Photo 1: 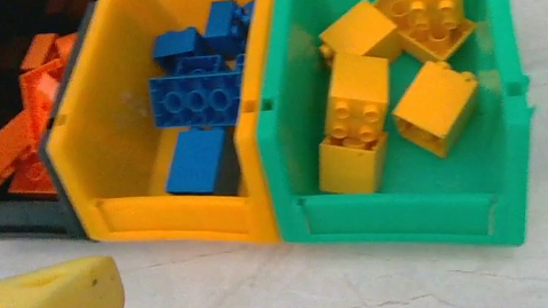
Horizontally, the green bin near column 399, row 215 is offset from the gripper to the right.
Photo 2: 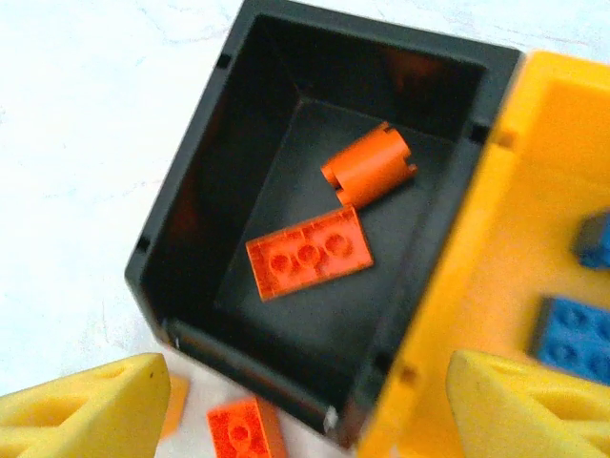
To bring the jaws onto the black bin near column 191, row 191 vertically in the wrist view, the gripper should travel 1.2 cm up.
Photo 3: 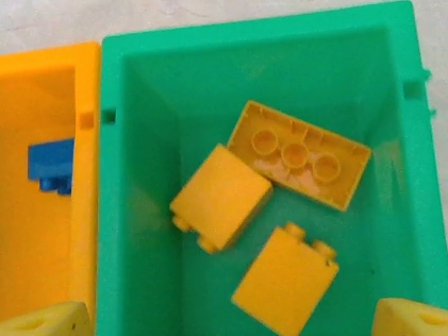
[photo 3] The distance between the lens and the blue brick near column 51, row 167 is 21.2 cm.
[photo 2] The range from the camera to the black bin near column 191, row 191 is 17.4 cm.
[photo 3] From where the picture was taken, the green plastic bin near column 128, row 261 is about 15.6 cm away.
